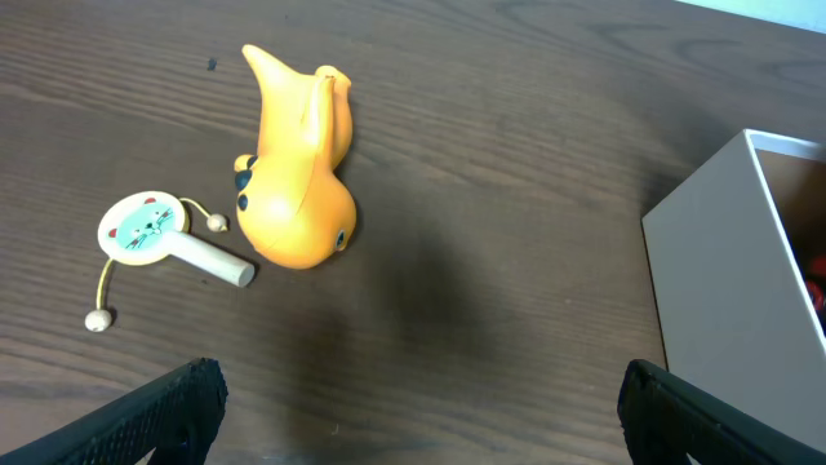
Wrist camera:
The left/right gap between the gripper fingers and the orange duck-shaped toy @ (297, 206) measures 6.2 centimetres left.
The axial distance from the jaws to the orange duck-shaped toy @ (297, 206) is 13.3 centimetres.
Centering the tool tip on the small round rattle @ (145, 225) calls for a sideways translation of 16.9 centimetres left.
To be level with the small round rattle @ (145, 225), the gripper must still advance 16.4 centimetres.
